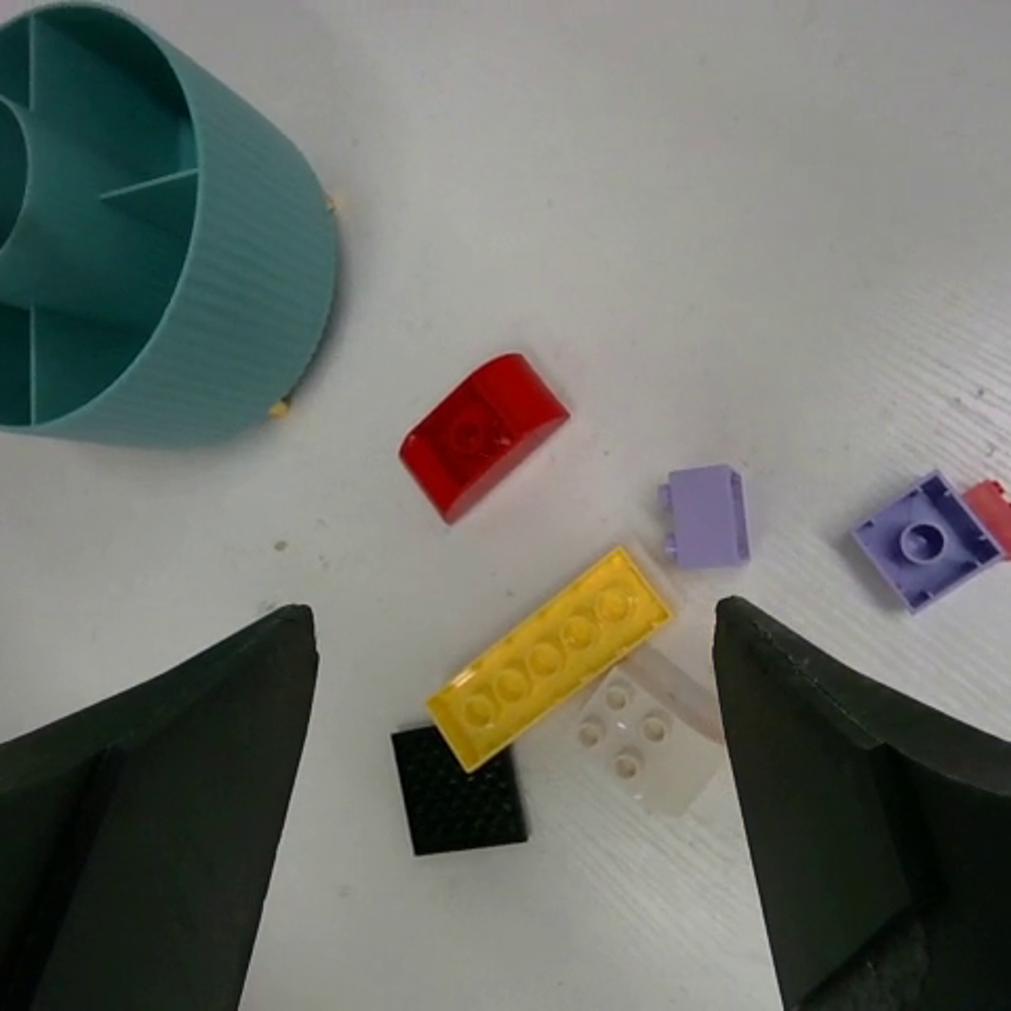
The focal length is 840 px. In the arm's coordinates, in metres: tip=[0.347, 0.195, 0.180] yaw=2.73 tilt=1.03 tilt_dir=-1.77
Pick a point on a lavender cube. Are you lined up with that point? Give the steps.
Lavender cube: pixel (925, 542)
Where the gripper would land if lowered vertically: (674, 613)
Offset right in the image ≈ 0.079 m
Offset up in the image ≈ 0.020 m
Image right, in the arm's axes = (cos(yaw), sin(yaw)) = (cos(2.73), sin(2.73)) = (-0.916, 0.400)
Image up, in the arm's axes = (-sin(yaw), cos(yaw)) = (-0.400, -0.916)
Move = offset right · image right + offset up · image up = 0.079 · (-0.916, 0.400) + 0.020 · (-0.400, -0.916) = (-0.080, 0.013) m
Target = tip + move = (0.347, 0.195) + (-0.080, 0.013) = (0.267, 0.208) m
Length of the move = √((-0.080)² + 0.013²) = 0.081 m
Lined up (within 0.02 m)? 0.081 ≥ 0.02, so no
